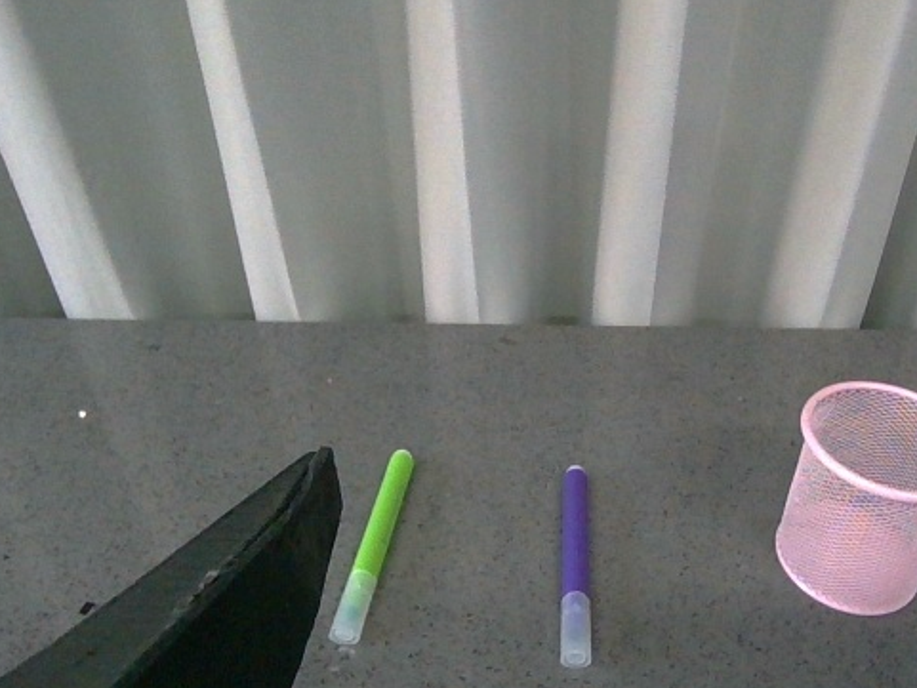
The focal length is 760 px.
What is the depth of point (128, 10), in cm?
53.9
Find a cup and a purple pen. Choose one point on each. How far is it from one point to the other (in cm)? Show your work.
Cup: at (885, 450), depth ≈ 44.0 cm
Purple pen: at (576, 570), depth ≈ 42.1 cm
Gap in the image plane ≈ 19.0 cm
Depth gap = 44.0 - 42.1 = 1.9 cm
Straight-line distance = √(gap in the image plane² + depth gap²) = √(19.0² + 1.9²) = 19.1 cm
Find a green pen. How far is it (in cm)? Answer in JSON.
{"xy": [361, 587], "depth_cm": 40.4}
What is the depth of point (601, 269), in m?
0.653
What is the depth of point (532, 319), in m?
0.682
